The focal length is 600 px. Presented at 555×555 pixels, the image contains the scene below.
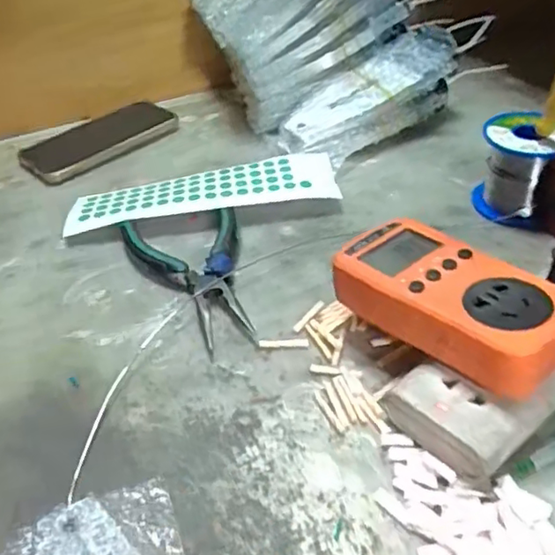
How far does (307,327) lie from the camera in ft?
1.26

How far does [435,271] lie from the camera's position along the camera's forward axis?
33.1 cm

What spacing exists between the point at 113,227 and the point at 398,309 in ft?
0.82

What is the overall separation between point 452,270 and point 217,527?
7.12 inches

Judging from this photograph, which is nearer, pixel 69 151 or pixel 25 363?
pixel 25 363

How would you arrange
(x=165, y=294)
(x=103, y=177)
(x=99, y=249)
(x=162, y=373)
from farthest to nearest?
(x=103, y=177), (x=99, y=249), (x=165, y=294), (x=162, y=373)

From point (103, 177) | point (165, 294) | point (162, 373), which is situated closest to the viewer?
point (162, 373)

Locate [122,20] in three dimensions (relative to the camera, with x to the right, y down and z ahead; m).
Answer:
(-0.174, -0.287, 0.649)

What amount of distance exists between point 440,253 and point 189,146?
0.32 metres

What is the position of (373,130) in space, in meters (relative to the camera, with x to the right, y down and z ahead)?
(0.088, -0.134, 0.541)

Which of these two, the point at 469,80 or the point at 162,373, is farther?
the point at 469,80

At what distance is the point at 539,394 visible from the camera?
0.983 ft

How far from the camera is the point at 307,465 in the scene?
315mm

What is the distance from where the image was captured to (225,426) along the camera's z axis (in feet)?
1.10

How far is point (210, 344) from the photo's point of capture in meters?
0.38

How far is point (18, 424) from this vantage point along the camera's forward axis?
340 millimetres

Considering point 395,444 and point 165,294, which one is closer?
point 395,444

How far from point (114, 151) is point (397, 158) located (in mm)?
268

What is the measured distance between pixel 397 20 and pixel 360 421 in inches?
17.16

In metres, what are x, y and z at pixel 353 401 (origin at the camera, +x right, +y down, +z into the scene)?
(0.042, 0.069, 0.337)

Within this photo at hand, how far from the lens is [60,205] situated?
1.665ft

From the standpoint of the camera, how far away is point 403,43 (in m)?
0.58

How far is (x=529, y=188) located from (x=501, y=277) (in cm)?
15.9
